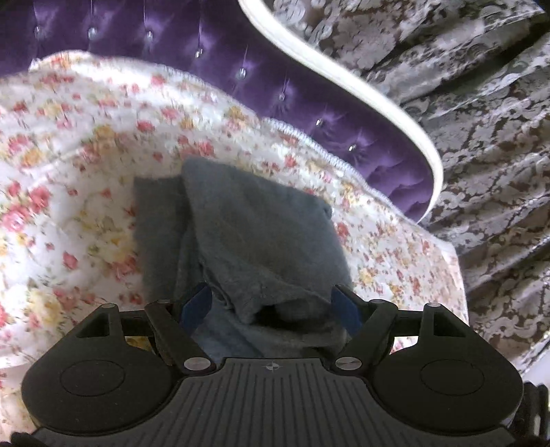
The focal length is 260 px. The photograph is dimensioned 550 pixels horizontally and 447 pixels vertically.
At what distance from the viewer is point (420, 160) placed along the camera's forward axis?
1.749 feet

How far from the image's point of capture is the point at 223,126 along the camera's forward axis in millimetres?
329

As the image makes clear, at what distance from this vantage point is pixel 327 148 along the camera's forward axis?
0.49 m

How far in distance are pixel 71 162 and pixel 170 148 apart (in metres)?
0.11

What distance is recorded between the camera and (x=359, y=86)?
430 millimetres

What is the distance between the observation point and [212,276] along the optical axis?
5.70 inches

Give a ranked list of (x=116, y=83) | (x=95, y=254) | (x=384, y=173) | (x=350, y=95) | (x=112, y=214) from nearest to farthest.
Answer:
(x=95, y=254) → (x=112, y=214) → (x=116, y=83) → (x=350, y=95) → (x=384, y=173)

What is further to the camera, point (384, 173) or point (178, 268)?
point (384, 173)

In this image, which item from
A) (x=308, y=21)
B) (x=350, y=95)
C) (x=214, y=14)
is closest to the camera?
(x=214, y=14)

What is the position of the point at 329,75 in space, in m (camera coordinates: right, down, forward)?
(0.111, -0.290, 0.414)

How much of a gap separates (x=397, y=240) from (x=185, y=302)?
515mm

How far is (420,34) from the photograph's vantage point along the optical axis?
314 millimetres

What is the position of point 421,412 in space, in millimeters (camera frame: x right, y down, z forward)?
(34, 42, 39)

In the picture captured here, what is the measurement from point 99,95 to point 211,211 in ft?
0.78

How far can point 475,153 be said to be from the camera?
20.18 inches

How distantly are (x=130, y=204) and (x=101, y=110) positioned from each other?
0.14 meters

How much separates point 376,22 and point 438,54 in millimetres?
138

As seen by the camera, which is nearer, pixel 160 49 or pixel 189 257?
pixel 189 257

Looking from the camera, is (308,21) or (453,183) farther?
(453,183)

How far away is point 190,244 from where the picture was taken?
17.4cm

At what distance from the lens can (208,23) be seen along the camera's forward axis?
1.014ft

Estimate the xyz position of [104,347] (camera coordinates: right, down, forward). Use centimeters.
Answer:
(-5.1, 3.6, 5.9)

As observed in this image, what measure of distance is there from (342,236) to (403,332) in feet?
0.97
